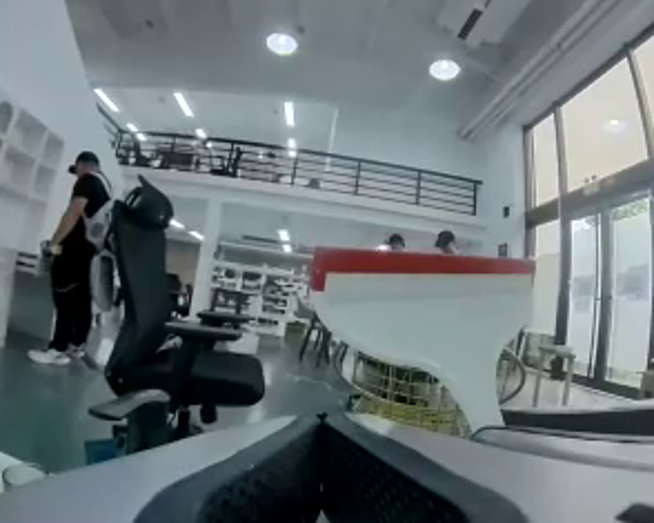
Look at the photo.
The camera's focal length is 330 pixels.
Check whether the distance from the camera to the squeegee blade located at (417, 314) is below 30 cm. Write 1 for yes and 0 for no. 1
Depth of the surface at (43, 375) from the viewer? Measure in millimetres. 1693 mm
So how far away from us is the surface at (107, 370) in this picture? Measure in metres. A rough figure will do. 0.99 m
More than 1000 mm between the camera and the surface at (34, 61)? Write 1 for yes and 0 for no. 1
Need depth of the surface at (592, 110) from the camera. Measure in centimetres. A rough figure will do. 397 cm
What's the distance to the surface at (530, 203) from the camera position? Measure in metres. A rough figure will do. 5.42 m
